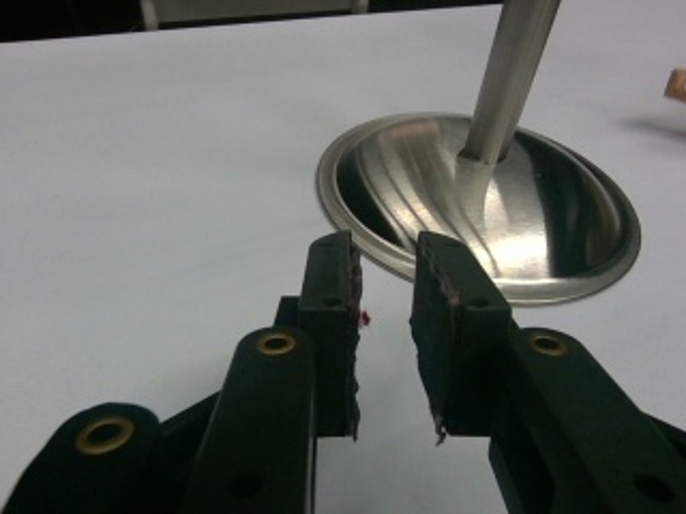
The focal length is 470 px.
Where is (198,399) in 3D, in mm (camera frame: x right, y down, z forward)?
(-42, 41, 134)

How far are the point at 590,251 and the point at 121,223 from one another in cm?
19.2

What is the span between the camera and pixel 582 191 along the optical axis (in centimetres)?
22.0

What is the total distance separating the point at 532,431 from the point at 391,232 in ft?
0.44

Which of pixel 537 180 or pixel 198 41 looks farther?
pixel 198 41

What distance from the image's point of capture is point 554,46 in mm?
395

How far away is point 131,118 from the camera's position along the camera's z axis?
251 mm

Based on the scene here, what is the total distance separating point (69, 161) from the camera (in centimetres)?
21.6

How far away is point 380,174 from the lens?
21.6 centimetres

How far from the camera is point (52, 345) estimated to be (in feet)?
0.47

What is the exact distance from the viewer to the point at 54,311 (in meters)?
0.15

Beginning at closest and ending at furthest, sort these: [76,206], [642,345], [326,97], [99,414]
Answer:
1. [99,414]
2. [642,345]
3. [76,206]
4. [326,97]

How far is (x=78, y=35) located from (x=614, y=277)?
1.60m

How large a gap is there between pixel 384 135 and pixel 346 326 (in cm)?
18.3

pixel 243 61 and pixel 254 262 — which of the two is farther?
pixel 243 61

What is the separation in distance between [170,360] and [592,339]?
14.1cm

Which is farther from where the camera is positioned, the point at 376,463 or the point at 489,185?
the point at 489,185

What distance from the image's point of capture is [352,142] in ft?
0.78

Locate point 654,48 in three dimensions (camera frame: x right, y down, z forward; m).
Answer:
(0.277, -0.186, 0.412)

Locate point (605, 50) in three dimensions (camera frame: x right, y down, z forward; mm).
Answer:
(224, -177, 395)

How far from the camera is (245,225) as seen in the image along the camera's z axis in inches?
7.55

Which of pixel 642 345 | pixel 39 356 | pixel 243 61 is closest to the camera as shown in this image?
pixel 39 356

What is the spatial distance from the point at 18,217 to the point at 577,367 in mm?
206
